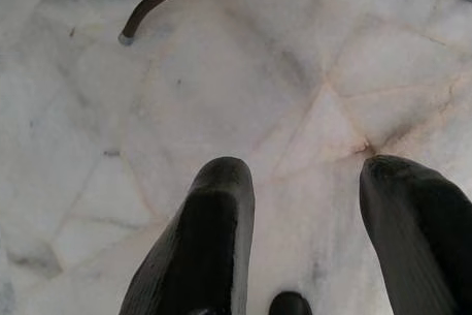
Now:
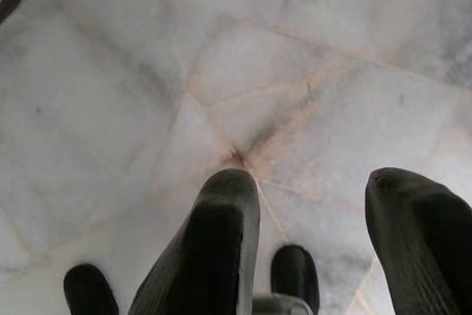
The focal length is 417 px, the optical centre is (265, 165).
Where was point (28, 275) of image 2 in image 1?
[147, 234]
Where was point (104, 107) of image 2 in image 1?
[242, 87]
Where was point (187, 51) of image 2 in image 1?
[330, 43]
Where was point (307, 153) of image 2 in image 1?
[443, 155]
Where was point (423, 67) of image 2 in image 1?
out of view
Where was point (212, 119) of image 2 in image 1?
[348, 110]
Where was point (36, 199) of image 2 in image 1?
[166, 164]
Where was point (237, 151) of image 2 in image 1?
[370, 144]
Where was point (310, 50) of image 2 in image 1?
[456, 56]
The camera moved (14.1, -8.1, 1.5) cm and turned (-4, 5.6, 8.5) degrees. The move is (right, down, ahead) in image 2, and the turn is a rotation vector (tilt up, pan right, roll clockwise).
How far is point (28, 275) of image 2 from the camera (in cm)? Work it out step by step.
Match in image 1: (147, 234)
Lens distortion: small
Corrected for the turn = (147, 234) rotated by (4, -5.6, -8.5) degrees = (113, 226)
Parallax in x = 113 − 28 = 85 px
Pixels from centre = 113 − 265 = -152 px
Depth = (focal length × move right − pixels from centre × move ahead) / parallax = (417 × 14.1 − (-152) × 1.5) / 85 = (5879.7 − (-228)) / 85 = 6107.7 / 85 = 71.9 cm
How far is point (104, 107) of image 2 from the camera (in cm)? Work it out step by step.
Match in image 1: (242, 87)
Lens distortion: small
Corrected for the turn = (242, 87) rotated by (4, -5.6, -8.5) degrees = (186, 63)
Parallax in x = 186 − 104 = 82 px
Pixels from centre = 186 − 265 = -79 px
Depth = (focal length × move right − pixels from centre × move ahead) / parallax = (417 × 14.1 − (-79) × 1.5) / 82 = (5879.7 − (-118.5)) / 82 = 5998.2 / 82 = 73.1 cm
